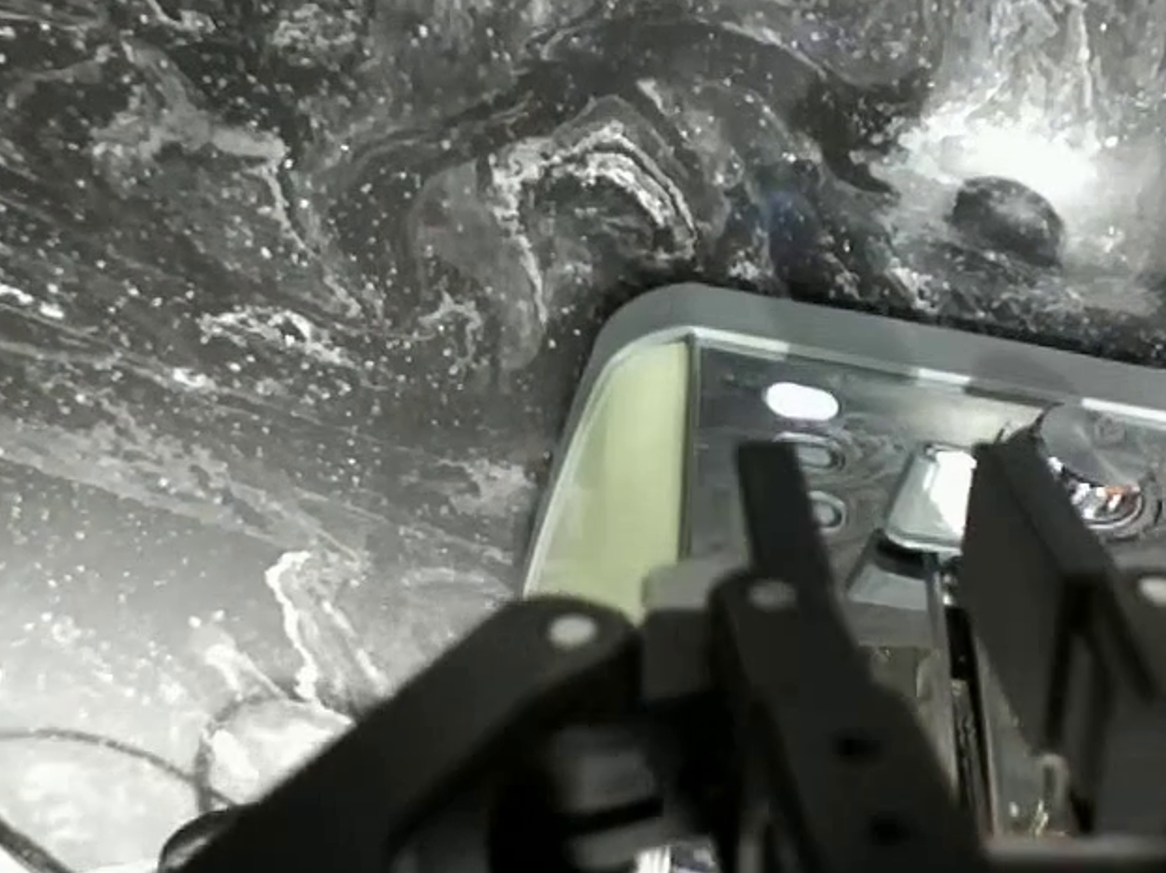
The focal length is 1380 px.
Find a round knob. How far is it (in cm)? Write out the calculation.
Position in the image: (1097, 459)
Edge pixels: (1062, 405), (1137, 522)
Size in the image = √((1137 − 1062)² + (522 − 405)²) = 139 px
Real size ≈ 3.1 cm
Depth = focal length × real size ÷ size in the image = 1380 × 3.1 ÷ 139 = 30.8 cm
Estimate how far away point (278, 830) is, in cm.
9.5
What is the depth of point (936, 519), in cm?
29.4
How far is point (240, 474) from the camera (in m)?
0.407
